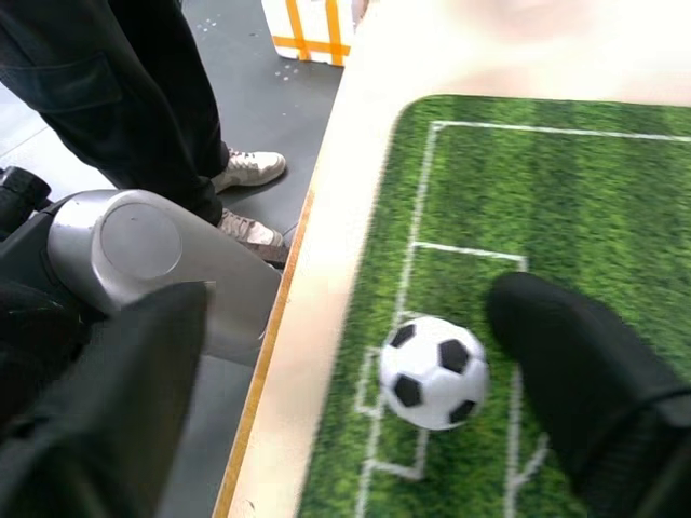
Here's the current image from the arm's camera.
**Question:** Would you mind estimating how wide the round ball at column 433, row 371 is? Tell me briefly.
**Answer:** Maybe 24 millimetres.

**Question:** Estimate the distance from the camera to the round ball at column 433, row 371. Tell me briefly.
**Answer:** Approximately 87 millimetres.

